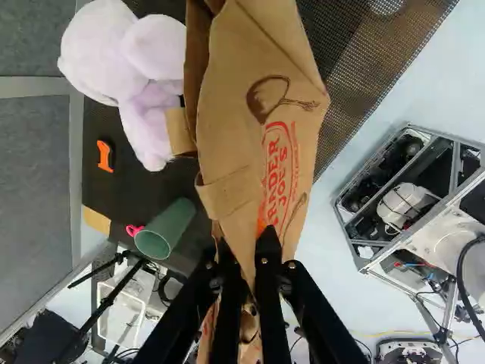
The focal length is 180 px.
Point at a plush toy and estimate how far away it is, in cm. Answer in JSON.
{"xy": [154, 48], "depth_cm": 25.1}
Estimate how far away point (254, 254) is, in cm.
13.2
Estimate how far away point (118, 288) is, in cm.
68.4
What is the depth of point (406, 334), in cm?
165.9
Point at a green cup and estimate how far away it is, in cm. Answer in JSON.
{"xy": [170, 225], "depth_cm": 44.2}
